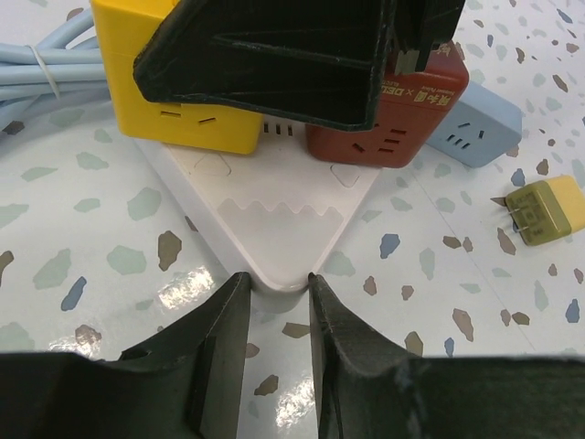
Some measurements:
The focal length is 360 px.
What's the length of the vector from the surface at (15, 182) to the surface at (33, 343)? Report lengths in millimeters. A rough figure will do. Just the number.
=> 78
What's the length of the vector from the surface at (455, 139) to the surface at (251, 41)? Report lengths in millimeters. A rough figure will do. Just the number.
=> 183
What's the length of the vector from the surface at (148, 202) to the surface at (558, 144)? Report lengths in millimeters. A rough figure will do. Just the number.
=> 327
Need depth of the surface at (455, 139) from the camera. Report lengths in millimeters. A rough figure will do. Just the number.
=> 240
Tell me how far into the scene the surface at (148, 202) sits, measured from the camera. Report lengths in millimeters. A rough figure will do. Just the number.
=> 187
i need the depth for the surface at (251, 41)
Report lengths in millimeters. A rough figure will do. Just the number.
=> 103
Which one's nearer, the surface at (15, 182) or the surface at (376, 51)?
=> surface at (376, 51)
